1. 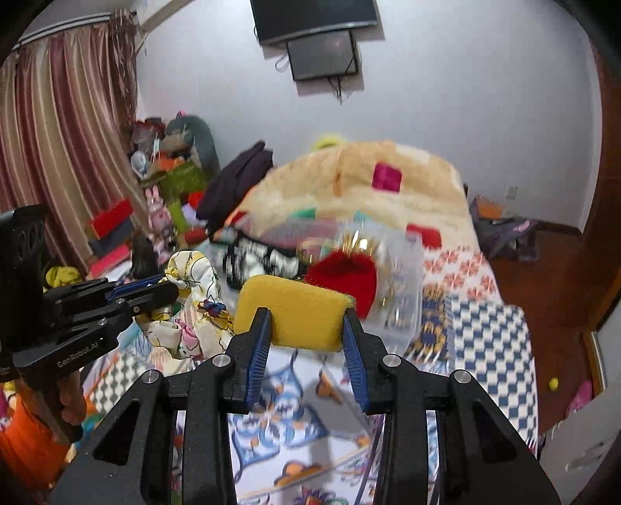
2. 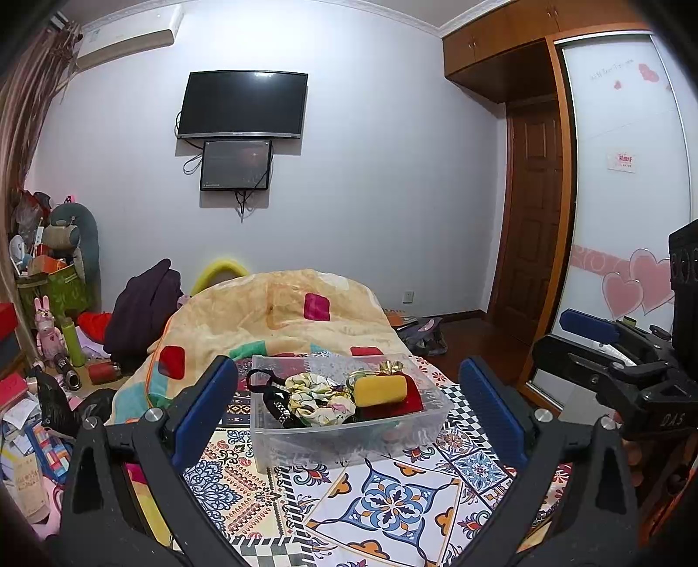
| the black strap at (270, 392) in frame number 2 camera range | 30.9 cm |
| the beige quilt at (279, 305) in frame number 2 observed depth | 79.1 cm |
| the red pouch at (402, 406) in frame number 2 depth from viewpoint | 31.3 cm |
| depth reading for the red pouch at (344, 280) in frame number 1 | 23.3 cm |
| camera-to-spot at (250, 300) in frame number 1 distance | 12.2 cm |
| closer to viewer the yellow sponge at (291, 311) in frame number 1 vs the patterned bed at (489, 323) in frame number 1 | the yellow sponge |
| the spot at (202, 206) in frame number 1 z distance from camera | 89.7 cm |
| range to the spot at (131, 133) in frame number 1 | 152.6 cm |
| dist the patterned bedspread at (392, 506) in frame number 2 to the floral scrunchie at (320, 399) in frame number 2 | 16.3 cm |
